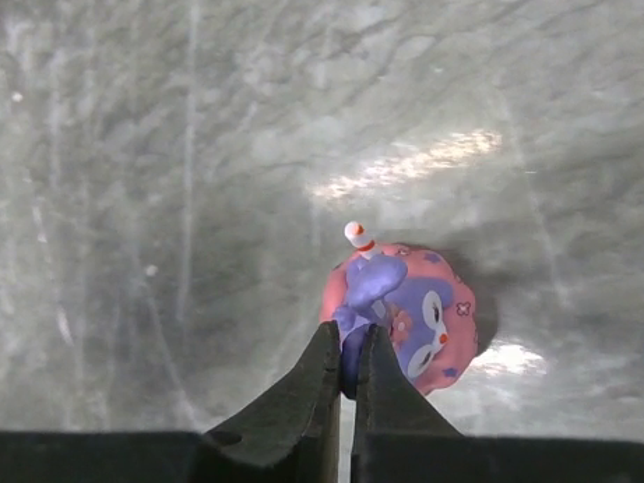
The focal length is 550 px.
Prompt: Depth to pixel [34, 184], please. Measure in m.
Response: About 0.348 m.

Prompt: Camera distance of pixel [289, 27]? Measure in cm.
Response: About 24.2 cm.

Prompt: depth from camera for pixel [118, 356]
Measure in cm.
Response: About 32.4 cm.

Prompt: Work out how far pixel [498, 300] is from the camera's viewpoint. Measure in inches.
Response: About 8.0 in.

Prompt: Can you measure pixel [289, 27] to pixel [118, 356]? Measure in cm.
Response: About 20.6 cm.

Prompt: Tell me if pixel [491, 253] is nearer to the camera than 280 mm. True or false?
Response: True.

